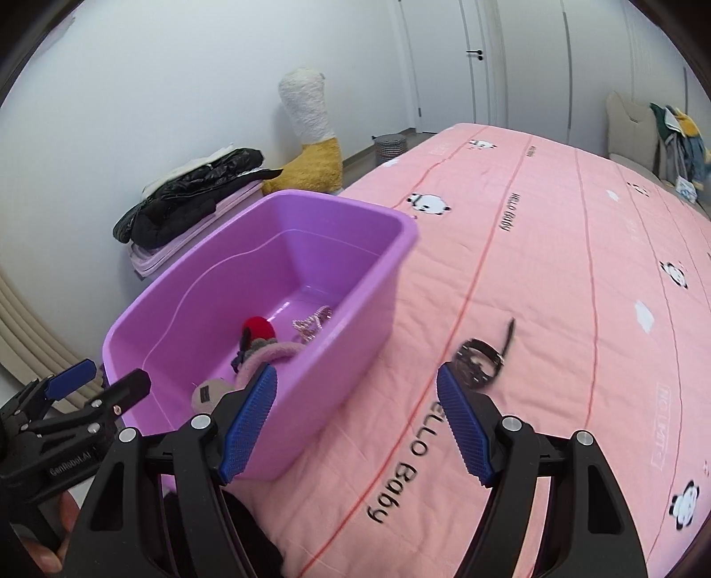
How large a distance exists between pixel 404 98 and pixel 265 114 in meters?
1.817

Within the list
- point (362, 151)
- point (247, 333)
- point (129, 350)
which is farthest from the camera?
point (362, 151)

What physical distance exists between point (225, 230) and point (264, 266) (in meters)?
0.097

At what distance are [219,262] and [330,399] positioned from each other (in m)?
0.244

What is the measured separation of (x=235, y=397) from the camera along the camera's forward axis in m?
0.088

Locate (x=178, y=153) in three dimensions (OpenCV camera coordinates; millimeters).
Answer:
(-986, -828, 1096)

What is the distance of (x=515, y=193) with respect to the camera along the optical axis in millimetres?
632

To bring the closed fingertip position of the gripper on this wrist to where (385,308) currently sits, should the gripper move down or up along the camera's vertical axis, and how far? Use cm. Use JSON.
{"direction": "up", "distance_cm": 3.0}

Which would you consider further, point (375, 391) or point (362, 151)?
point (362, 151)

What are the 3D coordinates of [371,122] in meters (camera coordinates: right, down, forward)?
(0.133, -1.740, 2.213)

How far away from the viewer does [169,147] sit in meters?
1.034

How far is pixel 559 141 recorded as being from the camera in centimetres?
137.0

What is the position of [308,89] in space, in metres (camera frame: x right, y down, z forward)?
(-0.279, -1.222, 1.188)

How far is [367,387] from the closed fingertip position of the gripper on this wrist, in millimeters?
249

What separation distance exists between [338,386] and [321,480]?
12.5 cm

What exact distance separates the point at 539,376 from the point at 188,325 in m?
0.512

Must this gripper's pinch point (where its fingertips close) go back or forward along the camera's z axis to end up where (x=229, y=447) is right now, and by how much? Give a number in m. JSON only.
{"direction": "back", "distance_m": 0.062}

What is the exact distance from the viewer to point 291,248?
17.59 inches

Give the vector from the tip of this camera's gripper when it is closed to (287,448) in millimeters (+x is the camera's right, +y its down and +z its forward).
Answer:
(-78, 123, 135)

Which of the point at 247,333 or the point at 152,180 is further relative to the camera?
the point at 152,180

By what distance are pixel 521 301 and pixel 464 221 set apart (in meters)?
0.251

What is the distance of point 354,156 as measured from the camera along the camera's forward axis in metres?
2.243

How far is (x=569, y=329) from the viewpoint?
35.3 cm

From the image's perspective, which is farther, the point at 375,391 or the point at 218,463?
the point at 375,391

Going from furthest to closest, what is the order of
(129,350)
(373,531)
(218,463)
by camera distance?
(129,350) → (373,531) → (218,463)

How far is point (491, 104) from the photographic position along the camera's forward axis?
1919mm

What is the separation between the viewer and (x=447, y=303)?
435 millimetres
